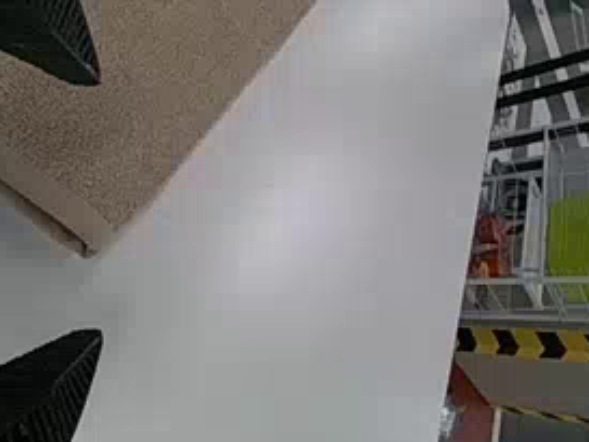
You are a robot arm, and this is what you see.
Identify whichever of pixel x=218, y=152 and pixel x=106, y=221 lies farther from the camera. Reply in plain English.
Depth comparison of pixel x=218, y=152 and pixel x=106, y=221: the farther is pixel x=218, y=152.

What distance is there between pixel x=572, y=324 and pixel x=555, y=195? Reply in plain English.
Going straight from pixel x=572, y=324 to pixel x=555, y=195 covers 55.8 cm.

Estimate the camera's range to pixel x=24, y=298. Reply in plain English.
Pixel x=24, y=298 has a depth from the camera of 22.5 cm.

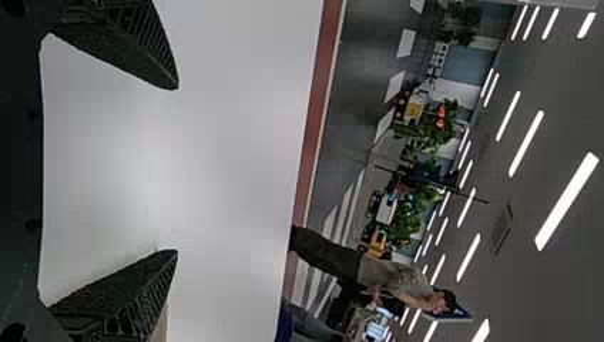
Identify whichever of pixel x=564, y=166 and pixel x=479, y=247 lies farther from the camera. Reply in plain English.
Depth comparison of pixel x=564, y=166 and pixel x=479, y=247: the farther is pixel x=479, y=247.

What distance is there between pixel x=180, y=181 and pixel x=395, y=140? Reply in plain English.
Going straight from pixel x=180, y=181 to pixel x=395, y=140 covers 866.7 cm.

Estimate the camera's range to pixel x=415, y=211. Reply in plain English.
Pixel x=415, y=211 has a depth from the camera of 900.2 cm.

